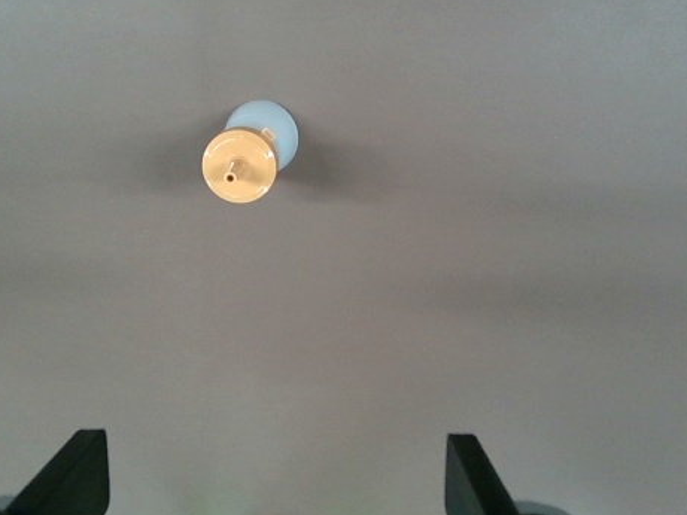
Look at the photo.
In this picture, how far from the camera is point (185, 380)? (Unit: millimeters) 640 millimeters
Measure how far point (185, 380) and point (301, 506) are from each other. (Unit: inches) 8.5 inches
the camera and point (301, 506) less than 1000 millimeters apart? Yep
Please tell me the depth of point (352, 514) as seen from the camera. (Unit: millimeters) 709 millimeters
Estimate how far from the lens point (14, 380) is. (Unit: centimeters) 63.3 centimeters
